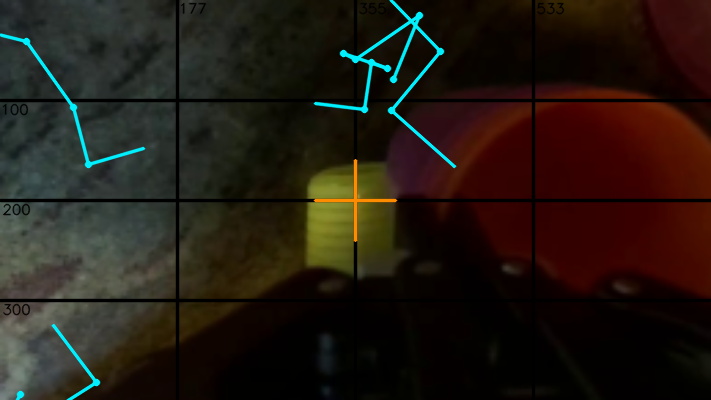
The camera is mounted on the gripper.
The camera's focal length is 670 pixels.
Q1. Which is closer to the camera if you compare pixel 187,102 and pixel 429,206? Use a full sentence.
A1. Measured from the camera, the closer of pixel 187,102 and pixel 429,206 is pixel 429,206.

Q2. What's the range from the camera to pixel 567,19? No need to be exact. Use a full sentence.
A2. The scene depth at pixel 567,19 is 394 mm.

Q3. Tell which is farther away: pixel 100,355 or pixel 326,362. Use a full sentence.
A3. As for pixel 100,355 and pixel 326,362, the farther away is pixel 100,355.

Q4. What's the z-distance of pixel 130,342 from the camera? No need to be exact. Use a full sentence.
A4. Along the camera's viewing axis, pixel 130,342 is 409 mm out.

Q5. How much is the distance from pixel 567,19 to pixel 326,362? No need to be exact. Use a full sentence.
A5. A straight line from pixel 567,19 to pixel 326,362 would be 328 mm long.

